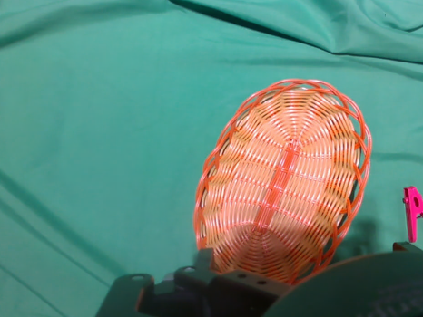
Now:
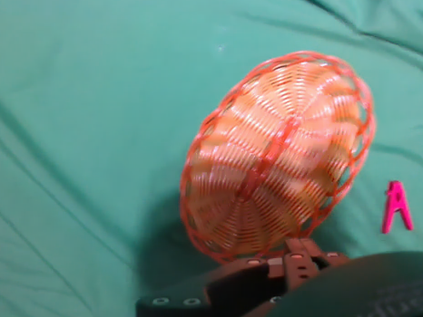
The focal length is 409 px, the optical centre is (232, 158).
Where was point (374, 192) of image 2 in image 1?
[392, 202]
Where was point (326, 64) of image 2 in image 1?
[309, 88]
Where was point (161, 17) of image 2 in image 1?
[152, 80]
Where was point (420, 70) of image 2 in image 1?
[404, 75]
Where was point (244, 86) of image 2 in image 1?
[237, 123]
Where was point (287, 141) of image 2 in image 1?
[291, 167]
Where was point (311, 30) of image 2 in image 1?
[291, 61]
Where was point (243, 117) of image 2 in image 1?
[243, 152]
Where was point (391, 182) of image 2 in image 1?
[406, 189]
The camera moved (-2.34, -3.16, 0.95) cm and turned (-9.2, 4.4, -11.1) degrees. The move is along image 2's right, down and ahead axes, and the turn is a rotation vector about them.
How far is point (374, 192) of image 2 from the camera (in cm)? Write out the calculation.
In image 1: (392, 202)
Lens distortion: small
Without the rotation = (392, 202) rotated by (9.2, -4.4, 11.1) degrees = (351, 162)
Disparity in y = 162 - 192 = -30 px
Pixels from centre = 162 - 158 = 4 px
Depth = (focal length * move down - pixels from centre * move ahead) / disparity = (409 * (-3.16) - 4 * 0.95) / (-30) = (-1292.44 - 3.8) / (-30) = -1296.24 / (-30) = 43.2 cm
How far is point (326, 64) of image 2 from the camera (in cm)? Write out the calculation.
In image 1: (309, 88)
Lens distortion: small
Without the rotation = (309, 88) rotated by (9.2, -4.4, 11.1) degrees = (298, 33)
Disparity in y = 33 - 64 = -31 px
Pixels from centre = 33 - 158 = -125 px
Depth = (focal length * move down - pixels from centre * move ahead) / disparity = (409 * (-3.16) - (-125) * 0.95) / (-31) = (-1292.44 - (-118.75)) / (-31) = -1173.69 / (-31) = 37.9 cm
